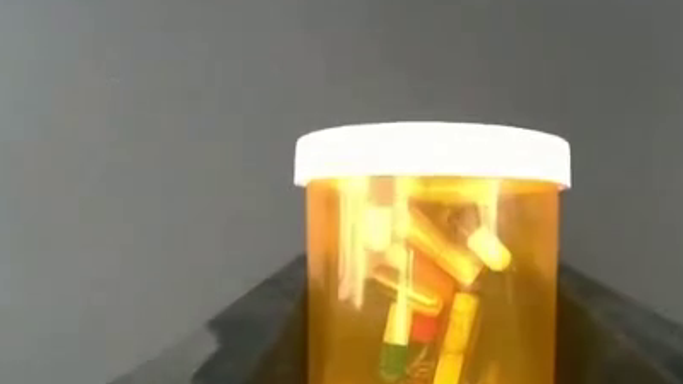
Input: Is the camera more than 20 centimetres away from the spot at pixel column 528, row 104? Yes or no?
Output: No
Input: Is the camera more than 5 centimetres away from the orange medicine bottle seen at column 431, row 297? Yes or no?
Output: Yes
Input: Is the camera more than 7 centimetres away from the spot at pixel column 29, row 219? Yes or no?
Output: Yes
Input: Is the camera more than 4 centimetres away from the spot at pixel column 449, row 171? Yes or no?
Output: Yes
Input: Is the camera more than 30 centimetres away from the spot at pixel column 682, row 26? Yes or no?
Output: No
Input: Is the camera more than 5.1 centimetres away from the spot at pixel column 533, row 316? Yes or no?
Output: Yes
